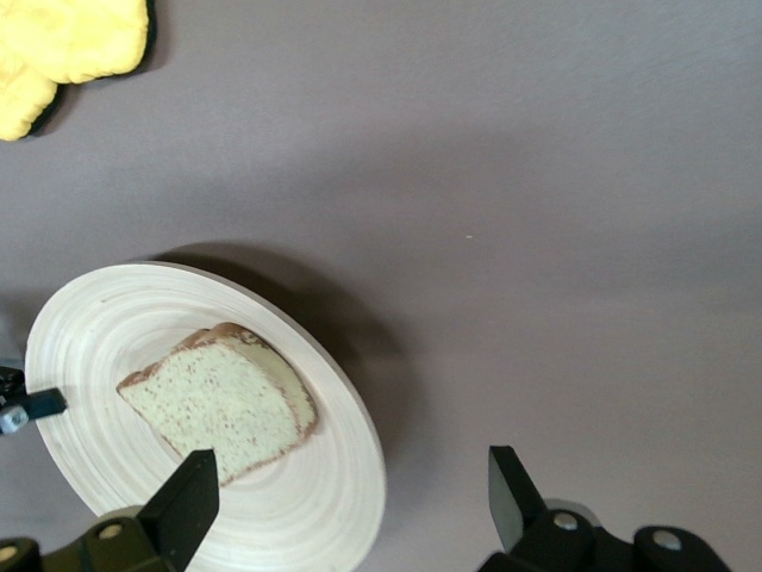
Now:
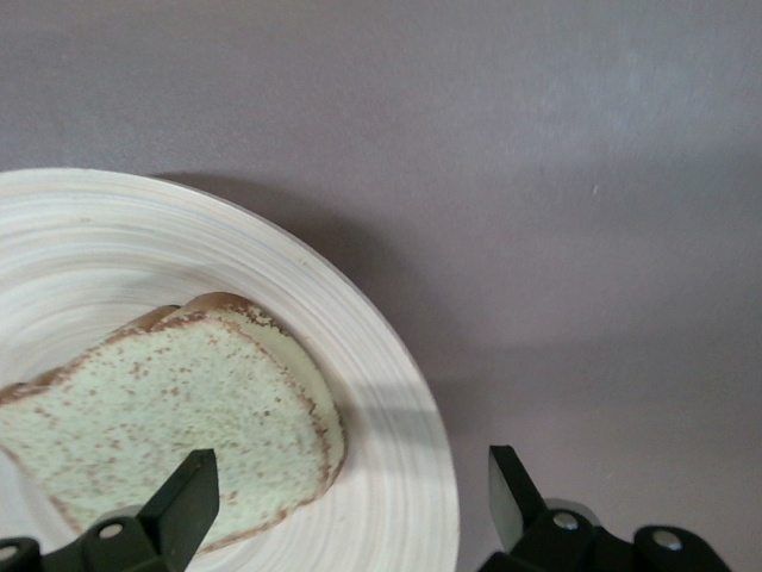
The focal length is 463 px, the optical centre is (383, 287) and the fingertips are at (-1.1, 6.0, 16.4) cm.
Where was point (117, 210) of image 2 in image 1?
[161, 282]
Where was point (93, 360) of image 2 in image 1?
[167, 363]
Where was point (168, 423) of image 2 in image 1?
[212, 398]
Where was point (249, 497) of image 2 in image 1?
[262, 441]
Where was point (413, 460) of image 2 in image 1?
[352, 423]
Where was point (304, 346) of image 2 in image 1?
[278, 353]
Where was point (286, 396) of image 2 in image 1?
[268, 386]
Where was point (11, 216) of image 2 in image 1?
[112, 287]
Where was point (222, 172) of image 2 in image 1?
[227, 241]
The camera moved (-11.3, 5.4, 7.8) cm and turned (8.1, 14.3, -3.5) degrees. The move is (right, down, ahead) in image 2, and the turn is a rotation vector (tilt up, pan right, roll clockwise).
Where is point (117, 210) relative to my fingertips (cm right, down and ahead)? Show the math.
Match in image 1: (161, 282)
Lens distortion: small
Without the rotation = (161, 282) rotated by (-8.1, -14.3, 3.5) degrees = (-8, 333)
Parallax in x = -8 - 117 = -125 px
Pixels from centre = -8 - 383 = -391 px
Depth = (focal length × move right - pixels from centre × move ahead) / parallax = (463 × (-11.3) - (-391) × 7.8) / (-125) = (-5231.9 - (-3049.8)) / (-125) = -2182.1 / (-125) = 17.5 cm
Right of the camera = (x - centre x) × depth / focal length = (117 - 383) × 17.5 / 463 = -10.1 cm
Down from the camera = (y - centre y) × depth / focal length = (210 - 287) × 17.5 / 463 = -2.9 cm
Offset = (right, down, depth) - fingertips = (-10.1, -2.9, 17.5) - (-1.1, 6.0, 16.4) = (-9.0, -8.9, 1.1) cm
If I closed now, would that point be between the fingertips? no
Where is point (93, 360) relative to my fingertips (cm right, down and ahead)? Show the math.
Match in image 1: (167, 363)
Lens distortion: small
Without the rotation = (167, 363) rotated by (-8.1, -14.3, 3.5) degrees = (-16, 432)
Parallax in x = -16 - 93 = -109 px
Pixels from centre = -16 - 383 = -399 px
Depth = (focal length × move right - pixels from centre × move ahead) / parallax = (463 × (-11.3) - (-399) × 7.8) / (-109) = (-5231.9 - (-3112.2)) / (-109) = -2119.7 / (-109) = 19.4 cm
Right of the camera ≈ -12.3 cm
Down from the camera ≈ 3.1 cm
Offset = (right, down, depth) - fingertips = (-12.3, 3.1, 19.4) - (-1.1, 6.0, 16.4) = (-11.2, -2.9, 3.0) cm
If I closed now, would that point be between the fingertips? no
